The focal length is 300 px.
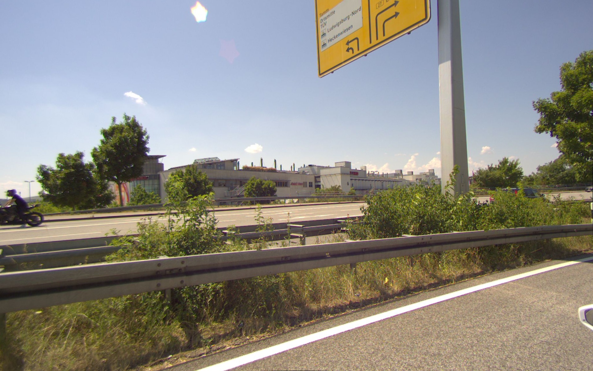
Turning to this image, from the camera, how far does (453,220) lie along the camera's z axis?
667 cm

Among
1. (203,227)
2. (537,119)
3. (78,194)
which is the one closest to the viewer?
(203,227)

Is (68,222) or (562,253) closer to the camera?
(562,253)

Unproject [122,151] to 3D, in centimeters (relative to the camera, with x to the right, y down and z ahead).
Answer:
(-1432, -287, 2469)

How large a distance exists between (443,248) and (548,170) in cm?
6934

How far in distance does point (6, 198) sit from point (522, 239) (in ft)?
62.9

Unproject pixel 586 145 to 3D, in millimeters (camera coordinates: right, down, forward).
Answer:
(12238, -1741, 12931)

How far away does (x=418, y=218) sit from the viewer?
6.36 metres

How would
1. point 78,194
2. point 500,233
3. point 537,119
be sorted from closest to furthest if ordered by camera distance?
point 500,233
point 537,119
point 78,194

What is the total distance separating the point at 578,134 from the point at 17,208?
2427 cm

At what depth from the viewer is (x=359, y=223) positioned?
6.09 meters

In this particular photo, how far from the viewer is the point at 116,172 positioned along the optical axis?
82.3 feet

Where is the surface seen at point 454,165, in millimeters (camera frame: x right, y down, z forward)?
(3703, -505, 7214)

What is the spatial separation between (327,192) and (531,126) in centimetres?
2631

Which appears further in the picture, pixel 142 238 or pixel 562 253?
pixel 142 238

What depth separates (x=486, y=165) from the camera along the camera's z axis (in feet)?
190

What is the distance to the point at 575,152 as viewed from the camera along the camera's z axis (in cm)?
1372

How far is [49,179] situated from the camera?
91.9 feet

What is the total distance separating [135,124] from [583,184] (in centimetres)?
7557

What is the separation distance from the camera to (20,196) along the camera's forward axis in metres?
13.5

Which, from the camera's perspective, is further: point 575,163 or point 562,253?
point 575,163

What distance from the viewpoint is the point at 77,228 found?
11654 mm

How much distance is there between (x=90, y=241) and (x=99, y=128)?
67.8 feet
